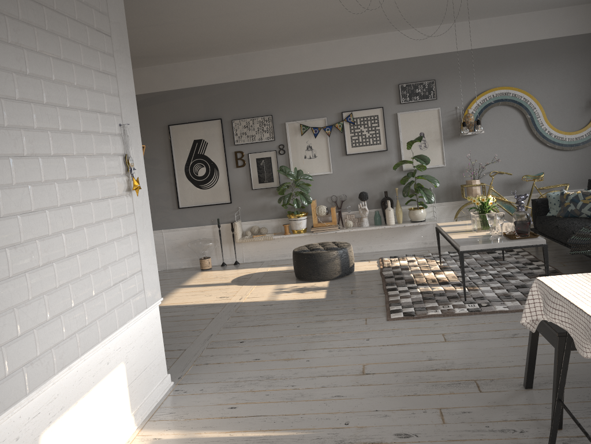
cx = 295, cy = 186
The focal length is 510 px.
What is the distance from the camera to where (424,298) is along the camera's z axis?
4654 millimetres

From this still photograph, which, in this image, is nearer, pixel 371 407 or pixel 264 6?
pixel 371 407

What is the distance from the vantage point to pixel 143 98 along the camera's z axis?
7523 millimetres

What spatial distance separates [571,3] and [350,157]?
11.3ft

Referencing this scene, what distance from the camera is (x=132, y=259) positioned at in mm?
3053

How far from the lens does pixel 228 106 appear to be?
24.2 ft

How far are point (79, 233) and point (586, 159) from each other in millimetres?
6544

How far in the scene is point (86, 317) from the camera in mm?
2516

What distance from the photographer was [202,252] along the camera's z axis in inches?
282

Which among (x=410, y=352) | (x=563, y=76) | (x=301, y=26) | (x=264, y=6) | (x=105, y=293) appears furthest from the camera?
(x=563, y=76)

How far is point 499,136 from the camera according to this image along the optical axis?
691cm

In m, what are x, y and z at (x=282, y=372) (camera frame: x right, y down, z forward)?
(-0.09, 1.25, 3.45)

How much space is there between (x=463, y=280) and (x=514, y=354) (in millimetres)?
1153

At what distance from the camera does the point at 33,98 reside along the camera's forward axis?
89.8 inches

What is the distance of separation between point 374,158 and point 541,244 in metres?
3.11

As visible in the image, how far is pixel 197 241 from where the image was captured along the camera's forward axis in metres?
7.18

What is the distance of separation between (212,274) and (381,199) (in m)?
2.54

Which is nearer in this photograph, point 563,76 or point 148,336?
point 148,336

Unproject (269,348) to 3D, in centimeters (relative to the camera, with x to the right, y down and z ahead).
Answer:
(-20, 124, 393)

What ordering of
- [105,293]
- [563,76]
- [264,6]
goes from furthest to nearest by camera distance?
[563,76], [264,6], [105,293]

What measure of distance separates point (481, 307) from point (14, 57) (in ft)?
12.4

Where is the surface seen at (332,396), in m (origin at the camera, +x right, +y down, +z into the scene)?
(0.22, 1.24, 3.02)

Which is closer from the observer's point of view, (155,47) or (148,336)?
(148,336)
